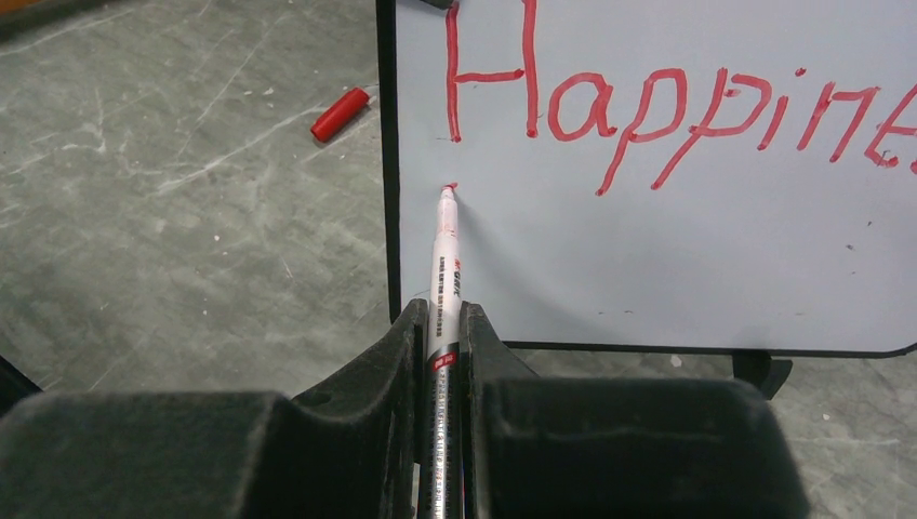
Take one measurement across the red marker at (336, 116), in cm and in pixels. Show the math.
Physical size ≈ 4.3 cm
Edge pixels: (315, 136), (364, 92)
Apparent size = √((364 - 315)² + (136 - 92)²) = 66 px
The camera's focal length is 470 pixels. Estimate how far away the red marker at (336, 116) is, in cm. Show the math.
Distance = focal length × physical size / apparent size = 470 × 4.3 / 66 = 30.6 cm
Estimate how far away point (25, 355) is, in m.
0.255
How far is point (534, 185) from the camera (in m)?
0.186
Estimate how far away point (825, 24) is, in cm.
14.3
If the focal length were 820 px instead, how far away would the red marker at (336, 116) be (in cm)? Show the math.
Distance = focal length × physical size / apparent size = 820 × 4.3 / 66 = 53.4 cm
